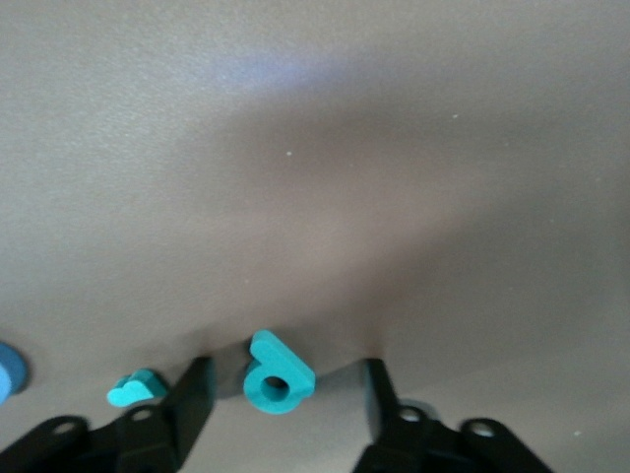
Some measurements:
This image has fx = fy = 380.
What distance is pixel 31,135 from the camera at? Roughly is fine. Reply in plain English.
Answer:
Pixel 31,135 is at a depth of 5in.
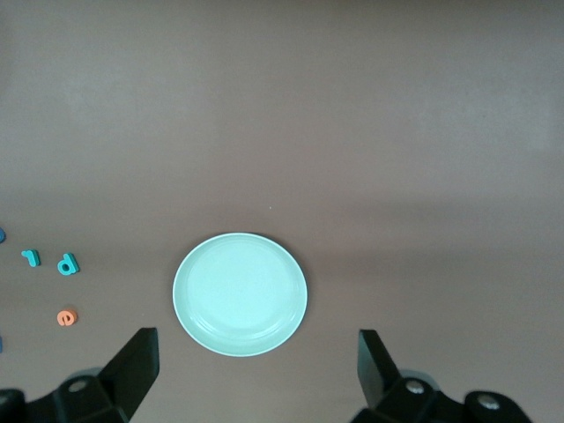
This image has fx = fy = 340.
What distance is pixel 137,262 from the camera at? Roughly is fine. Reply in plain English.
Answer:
Pixel 137,262 is at a depth of 20in.
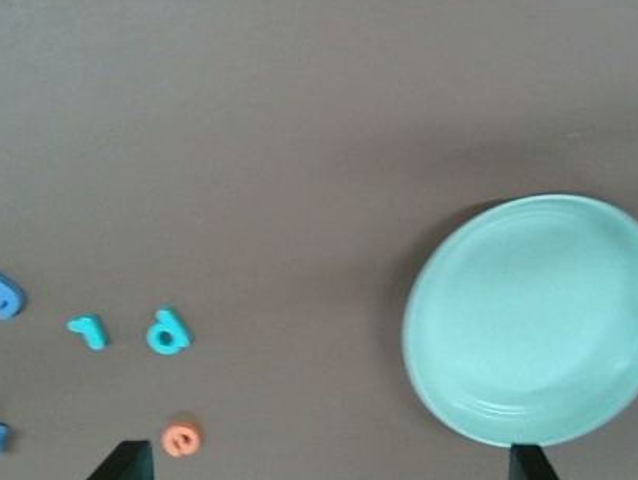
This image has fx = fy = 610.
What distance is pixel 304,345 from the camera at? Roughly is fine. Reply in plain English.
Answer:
Pixel 304,345 is at a depth of 18in.
